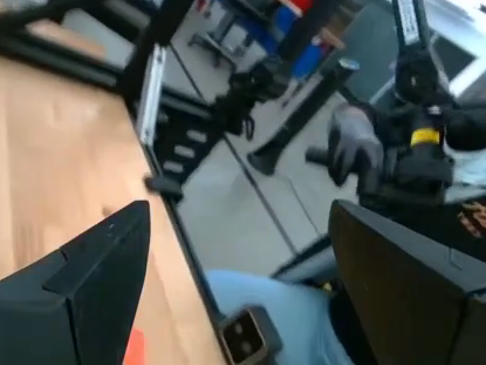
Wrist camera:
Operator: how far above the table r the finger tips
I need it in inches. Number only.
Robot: 8.9
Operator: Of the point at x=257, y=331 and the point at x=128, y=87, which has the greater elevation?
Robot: point at x=257, y=331
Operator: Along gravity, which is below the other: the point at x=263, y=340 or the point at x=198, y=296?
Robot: point at x=198, y=296
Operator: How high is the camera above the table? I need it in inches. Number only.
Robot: 11.1
